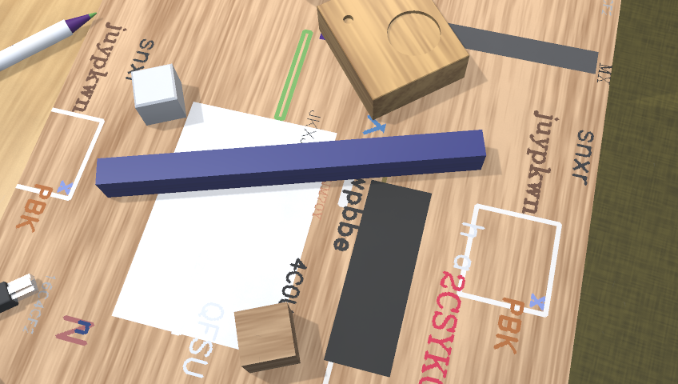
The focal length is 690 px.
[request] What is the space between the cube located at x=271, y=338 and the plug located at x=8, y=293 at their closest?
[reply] ~13.2 centimetres.
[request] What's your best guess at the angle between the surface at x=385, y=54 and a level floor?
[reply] ~0°.
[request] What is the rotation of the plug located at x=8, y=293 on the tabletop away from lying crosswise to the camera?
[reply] ~26°.
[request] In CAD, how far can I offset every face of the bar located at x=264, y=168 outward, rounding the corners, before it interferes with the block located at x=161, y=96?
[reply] ~3.3 centimetres.
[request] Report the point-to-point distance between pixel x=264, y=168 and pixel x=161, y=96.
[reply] ~8.7 centimetres.
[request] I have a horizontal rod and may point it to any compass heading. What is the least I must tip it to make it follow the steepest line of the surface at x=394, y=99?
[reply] ~90°.
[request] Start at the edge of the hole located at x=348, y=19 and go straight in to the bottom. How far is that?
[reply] ~0.4 centimetres.
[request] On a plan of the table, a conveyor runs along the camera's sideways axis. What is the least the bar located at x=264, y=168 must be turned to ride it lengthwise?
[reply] ~4°.
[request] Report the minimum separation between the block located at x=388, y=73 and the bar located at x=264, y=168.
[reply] ~2.5 centimetres.
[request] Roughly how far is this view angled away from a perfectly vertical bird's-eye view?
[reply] ~22°.
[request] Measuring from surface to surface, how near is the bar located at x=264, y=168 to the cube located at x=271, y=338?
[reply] ~8.7 centimetres.
